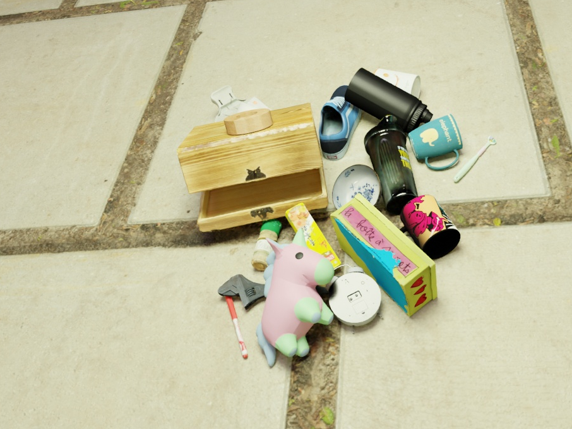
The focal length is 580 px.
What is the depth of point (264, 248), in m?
1.166
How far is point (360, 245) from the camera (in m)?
1.041
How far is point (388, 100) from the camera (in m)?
1.304
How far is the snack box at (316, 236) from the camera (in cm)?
114.6
